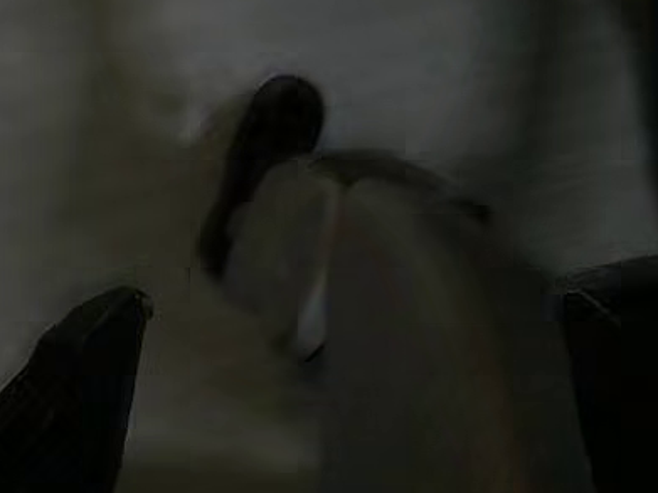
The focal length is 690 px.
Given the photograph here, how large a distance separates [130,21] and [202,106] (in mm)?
89

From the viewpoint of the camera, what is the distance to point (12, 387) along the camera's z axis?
0.264 feet

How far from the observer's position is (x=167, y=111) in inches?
22.84

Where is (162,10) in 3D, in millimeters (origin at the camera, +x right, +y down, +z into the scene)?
(-135, -191, 549)

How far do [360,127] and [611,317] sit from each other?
1.685 ft

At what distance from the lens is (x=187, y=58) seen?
0.56 metres

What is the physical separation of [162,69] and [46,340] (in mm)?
512

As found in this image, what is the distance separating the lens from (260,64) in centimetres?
57.2

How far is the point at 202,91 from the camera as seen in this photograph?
57.3cm

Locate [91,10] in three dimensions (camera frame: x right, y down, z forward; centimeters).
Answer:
(-19.3, -19.1, 54.7)

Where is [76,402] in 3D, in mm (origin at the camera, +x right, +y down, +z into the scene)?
(-30, 19, 81)

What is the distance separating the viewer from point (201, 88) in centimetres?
57.1

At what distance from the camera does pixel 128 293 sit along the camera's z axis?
0.341 ft

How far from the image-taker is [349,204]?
0.25 meters

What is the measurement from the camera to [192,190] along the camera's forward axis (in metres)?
0.61
